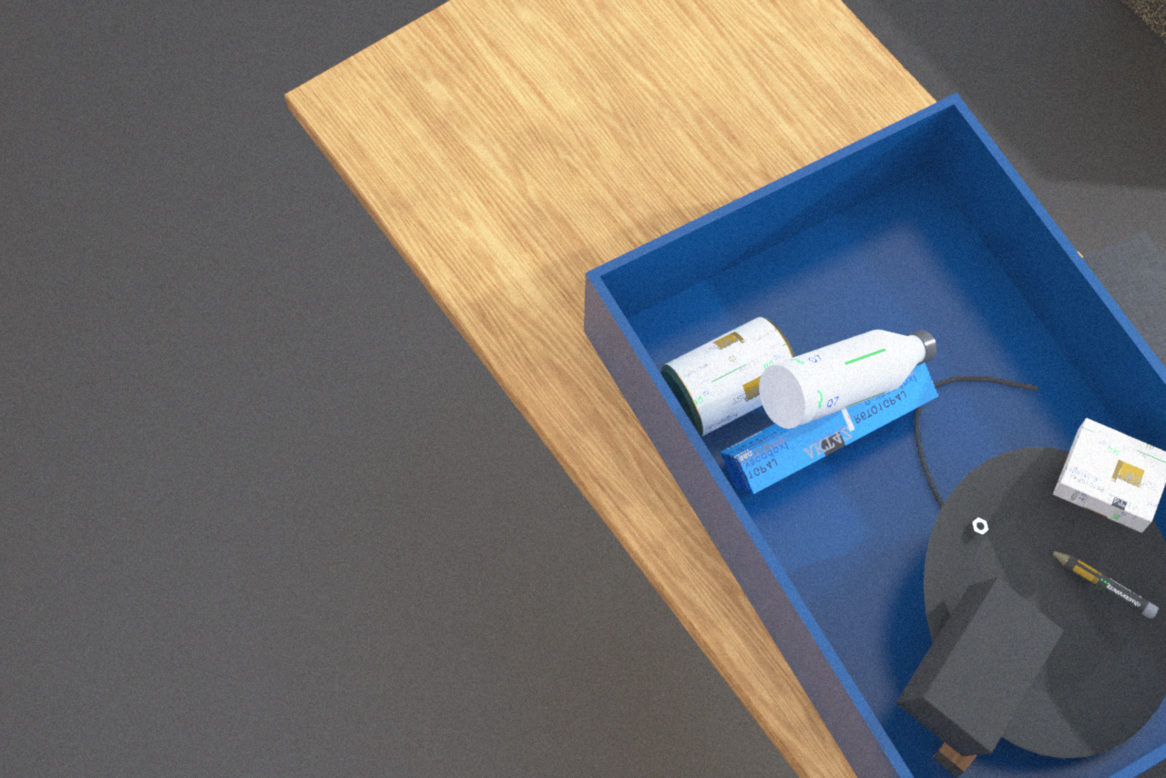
The range from the camera to the spot at x=272, y=328 is 2.5 m.
The bottle seen at x=841, y=374 and the spot at x=1085, y=446 sit about 0.2 m from each other.
Along the camera's viewing axis, the bottle seen at x=841, y=374 is 1.4 m out.
The estimated depth of the plate seen at x=1101, y=630 from the camera is 1.5 m.
From the viewpoint of this photo, the spot at x=986, y=586 is 1.4 m away.
The estimated depth of the can seen at x=726, y=373 from the camera is 1.5 m.
Comparing the spot at x=18, y=701 with the box seen at x=980, y=668, the object at greater depth is the spot at x=18, y=701.
The depth of the spot at x=1085, y=446 is 1.5 m.
